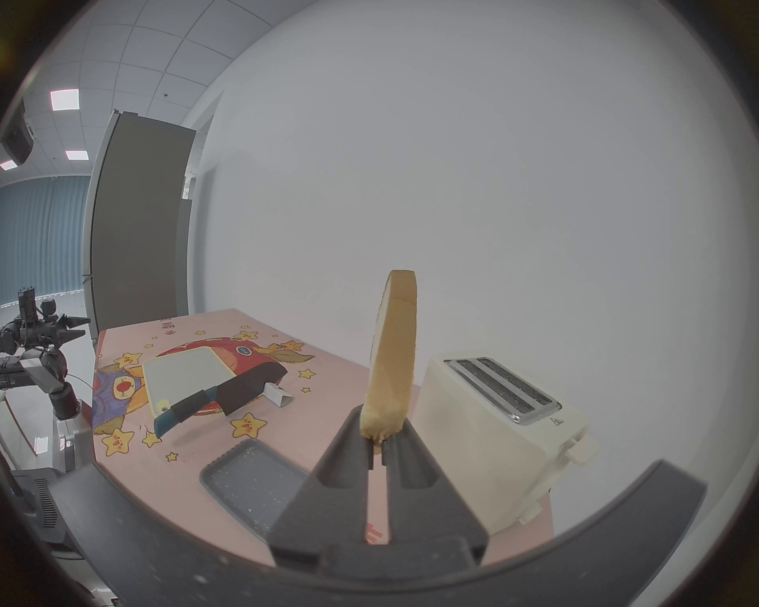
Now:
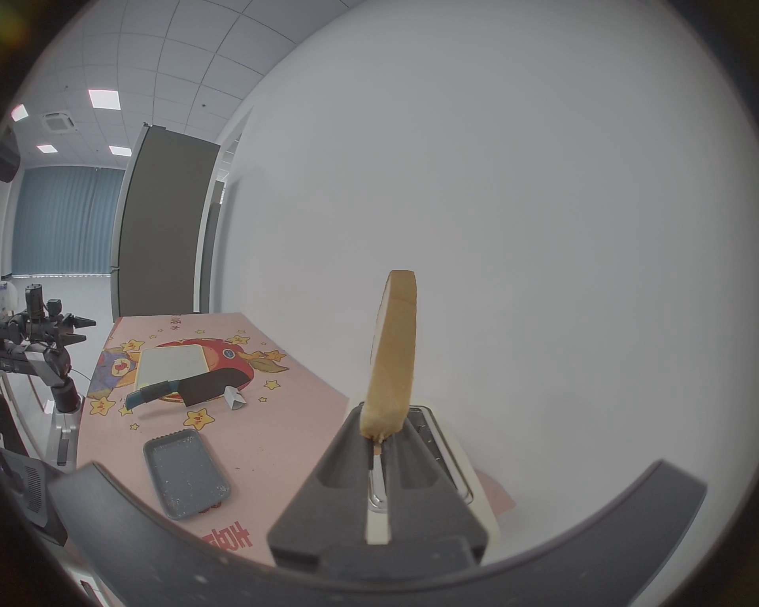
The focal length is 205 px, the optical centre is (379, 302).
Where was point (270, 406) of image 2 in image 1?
[317, 395]
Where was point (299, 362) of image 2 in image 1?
[321, 348]
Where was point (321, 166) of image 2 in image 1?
[330, 148]
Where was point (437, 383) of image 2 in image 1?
[476, 342]
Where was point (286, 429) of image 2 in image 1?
[346, 413]
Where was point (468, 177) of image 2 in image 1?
[489, 165]
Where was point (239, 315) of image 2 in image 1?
[234, 311]
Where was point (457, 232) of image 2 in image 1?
[484, 212]
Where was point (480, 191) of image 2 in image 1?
[501, 178]
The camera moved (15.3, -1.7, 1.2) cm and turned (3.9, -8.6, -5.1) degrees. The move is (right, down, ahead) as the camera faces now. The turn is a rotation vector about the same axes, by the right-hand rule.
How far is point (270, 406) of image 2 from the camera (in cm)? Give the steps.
In image 1: (317, 395)
Lens distortion: too large to triangulate
Estimated depth ≈ 39.3 cm
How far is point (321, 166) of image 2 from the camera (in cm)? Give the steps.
In image 1: (330, 148)
Lens distortion: too large to triangulate
Estimated depth ≈ 55.6 cm
